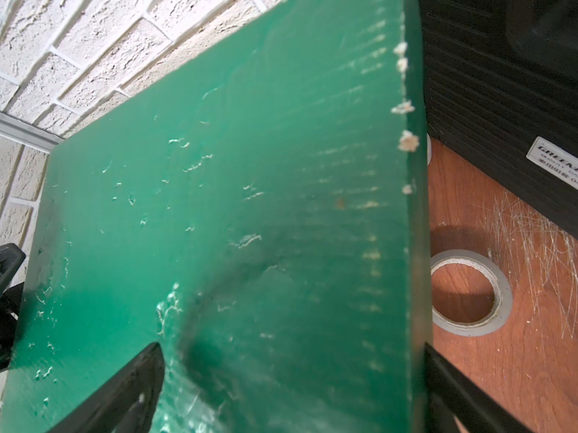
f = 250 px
In my own camera frame, to point at the black tool case near (538, 114) I have to go up.
Ignoring sideways offset, the black tool case near (538, 114) is ahead of the fingertips along the tool axis by 14.9 cm.
The left/right gap between the gripper fingers and the black tool case near (538, 114) measures 19.7 cm right.
